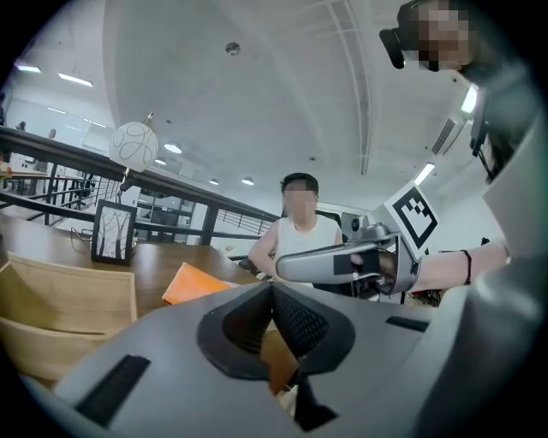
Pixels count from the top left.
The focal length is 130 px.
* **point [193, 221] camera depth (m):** 6.0
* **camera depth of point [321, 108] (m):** 2.1
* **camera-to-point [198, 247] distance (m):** 0.5
